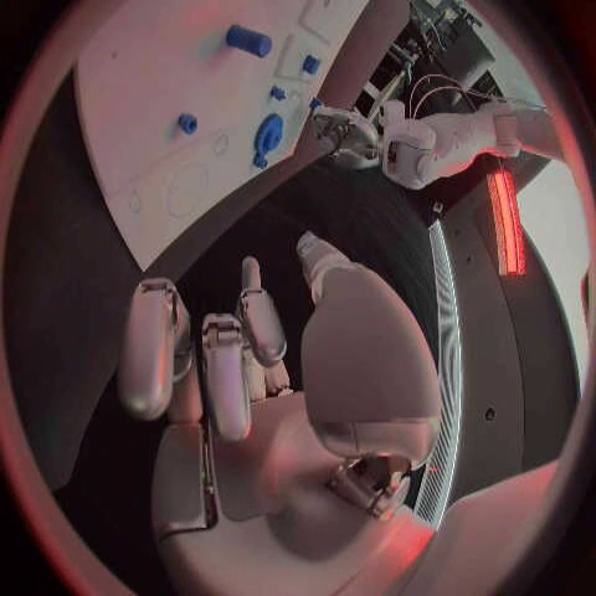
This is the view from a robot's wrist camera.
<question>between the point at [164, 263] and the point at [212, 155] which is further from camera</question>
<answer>The point at [164, 263] is the farther one.</answer>
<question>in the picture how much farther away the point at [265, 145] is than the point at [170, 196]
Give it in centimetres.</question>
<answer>It's 8 centimeters deeper.</answer>
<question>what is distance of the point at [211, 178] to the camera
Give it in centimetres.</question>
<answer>That's 20 centimeters.</answer>
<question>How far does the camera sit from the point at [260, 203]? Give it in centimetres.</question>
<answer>The camera is 43 centimeters from the point at [260, 203].</answer>
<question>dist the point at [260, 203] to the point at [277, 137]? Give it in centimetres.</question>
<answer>Around 21 centimeters.</answer>
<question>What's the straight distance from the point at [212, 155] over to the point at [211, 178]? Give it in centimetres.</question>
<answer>About 3 centimeters, straight-line.</answer>
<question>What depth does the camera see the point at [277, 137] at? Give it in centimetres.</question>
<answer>That's 24 centimeters.</answer>
